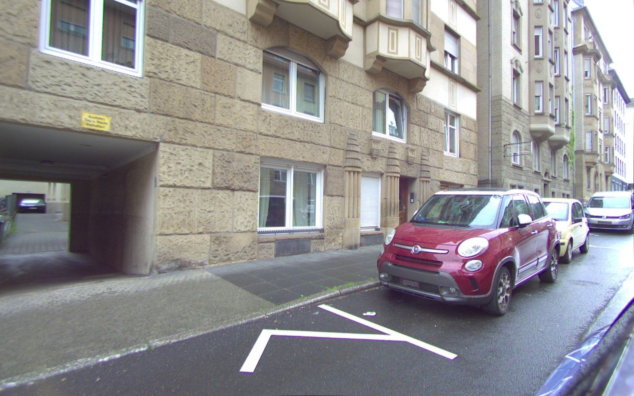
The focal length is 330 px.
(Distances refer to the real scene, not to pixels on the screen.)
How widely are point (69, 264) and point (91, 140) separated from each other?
5130mm

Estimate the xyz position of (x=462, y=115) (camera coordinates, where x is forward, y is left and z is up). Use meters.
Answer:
(13.63, -6.24, 3.13)

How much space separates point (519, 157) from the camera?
18651 millimetres

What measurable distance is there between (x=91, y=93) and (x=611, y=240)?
1573 cm

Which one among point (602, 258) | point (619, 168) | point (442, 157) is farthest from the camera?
point (619, 168)

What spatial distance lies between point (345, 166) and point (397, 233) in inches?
167

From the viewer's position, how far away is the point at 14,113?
458 cm

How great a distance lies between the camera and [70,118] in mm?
5003

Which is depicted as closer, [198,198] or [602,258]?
[198,198]

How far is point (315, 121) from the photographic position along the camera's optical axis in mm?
8246

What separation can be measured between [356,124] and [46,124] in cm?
686

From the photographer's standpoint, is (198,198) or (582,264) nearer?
(198,198)

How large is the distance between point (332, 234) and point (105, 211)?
6.97 meters

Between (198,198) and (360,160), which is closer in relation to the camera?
(198,198)

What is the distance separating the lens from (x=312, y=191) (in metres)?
8.94

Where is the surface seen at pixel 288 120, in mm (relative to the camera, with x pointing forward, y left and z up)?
(7718, 571, 1664)

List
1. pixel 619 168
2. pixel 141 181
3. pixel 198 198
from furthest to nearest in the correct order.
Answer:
pixel 619 168, pixel 141 181, pixel 198 198

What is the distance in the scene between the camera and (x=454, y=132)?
46.0 ft

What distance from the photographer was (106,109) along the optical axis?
5.33 meters

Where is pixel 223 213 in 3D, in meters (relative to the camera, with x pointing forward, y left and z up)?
(6.64, 1.81, -0.38)

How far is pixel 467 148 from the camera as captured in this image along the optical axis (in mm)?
13726

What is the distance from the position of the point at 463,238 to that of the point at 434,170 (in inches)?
328

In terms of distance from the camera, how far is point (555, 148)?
23258 millimetres
